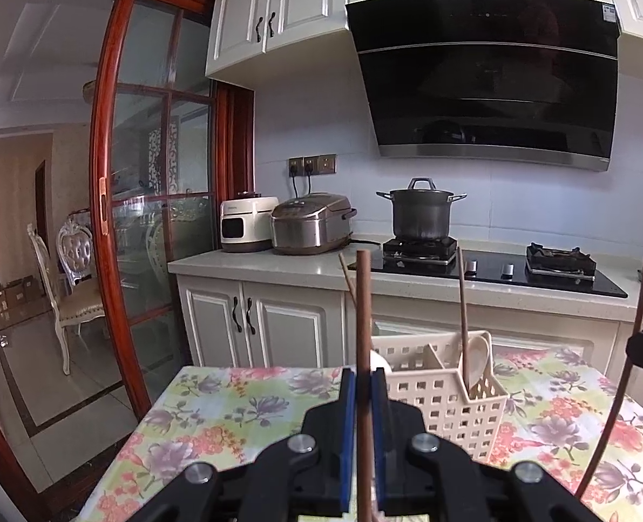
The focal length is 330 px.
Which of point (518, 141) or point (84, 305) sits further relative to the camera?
point (84, 305)

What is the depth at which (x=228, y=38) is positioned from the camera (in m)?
1.226

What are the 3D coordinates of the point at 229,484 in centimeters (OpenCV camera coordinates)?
(-2.5, 5.5, 6.8)

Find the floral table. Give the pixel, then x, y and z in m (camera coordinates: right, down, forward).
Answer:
(235, 428), at (-0.128, 0.230, 0.417)

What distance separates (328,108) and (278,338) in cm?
105.3

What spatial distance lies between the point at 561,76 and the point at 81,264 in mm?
3780

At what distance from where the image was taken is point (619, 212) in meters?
0.905

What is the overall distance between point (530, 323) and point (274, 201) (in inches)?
42.61

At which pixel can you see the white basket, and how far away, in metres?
(451, 394), 0.280 metres

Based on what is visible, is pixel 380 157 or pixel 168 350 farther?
pixel 168 350

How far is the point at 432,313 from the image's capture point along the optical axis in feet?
2.618

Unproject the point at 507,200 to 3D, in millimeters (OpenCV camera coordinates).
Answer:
(715, -257, 1147)

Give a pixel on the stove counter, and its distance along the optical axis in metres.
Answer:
[494, 278], 0.760 metres

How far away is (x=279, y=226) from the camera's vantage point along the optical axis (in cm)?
123.0

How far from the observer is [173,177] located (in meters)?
1.446

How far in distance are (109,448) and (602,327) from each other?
6.670 ft

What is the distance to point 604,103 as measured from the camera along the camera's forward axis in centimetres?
71.1

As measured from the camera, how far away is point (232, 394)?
1.657 ft

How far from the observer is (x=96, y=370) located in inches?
78.66
